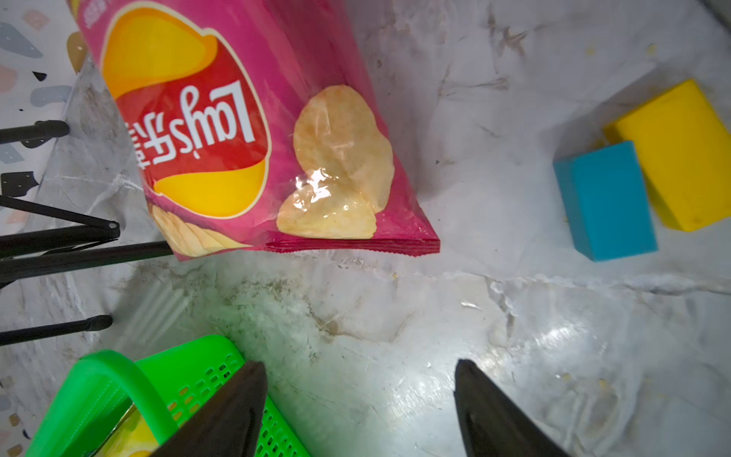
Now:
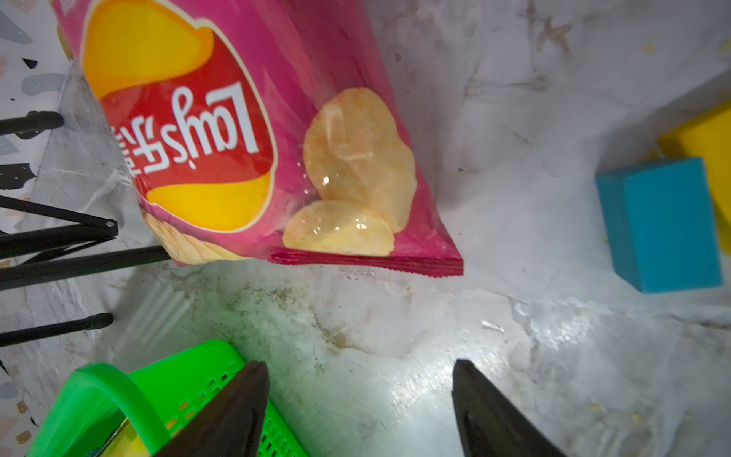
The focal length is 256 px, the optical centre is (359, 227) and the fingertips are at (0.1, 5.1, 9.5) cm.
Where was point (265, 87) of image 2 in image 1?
[260, 85]
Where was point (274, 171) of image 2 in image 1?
[268, 158]
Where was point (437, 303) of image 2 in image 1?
[421, 286]
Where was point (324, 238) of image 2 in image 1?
[314, 221]
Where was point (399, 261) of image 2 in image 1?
[383, 243]
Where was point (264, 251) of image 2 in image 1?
[260, 237]
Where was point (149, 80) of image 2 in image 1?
[161, 80]
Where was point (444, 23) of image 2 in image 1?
[419, 33]
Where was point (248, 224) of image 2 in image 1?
[246, 209]
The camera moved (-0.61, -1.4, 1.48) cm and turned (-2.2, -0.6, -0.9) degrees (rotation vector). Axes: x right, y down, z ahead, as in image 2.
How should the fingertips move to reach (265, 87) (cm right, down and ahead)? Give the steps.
Same point in image 1: (260, 85)
Lens distortion: small, but non-square pixels can throw off triangulation
Depth by eye ≈ 8.8 cm
Right of the camera ≈ -3.2 cm
Down from the camera ≈ -4.5 cm
From the fingertips = (right, down, depth) - fingertips = (-3.2, -4.5, 8.8) - (0.1, 5.1, 9.5) = (-3.3, -9.6, -0.7) cm
Between the fingers? no
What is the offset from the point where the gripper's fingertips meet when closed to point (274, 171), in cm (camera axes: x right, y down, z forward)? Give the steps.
Same point in image 1: (268, 158)
Lens distortion: small, but non-square pixels can throw off triangulation
Depth by eye ≈ 10.4 cm
Right of the camera ≈ -3.4 cm
Down from the camera ≈ -2.1 cm
From the fingertips = (right, down, depth) - fingertips = (-3.4, -2.1, 10.4) - (0.1, 5.1, 9.5) = (-3.5, -7.2, 0.9) cm
Between the fingers? no
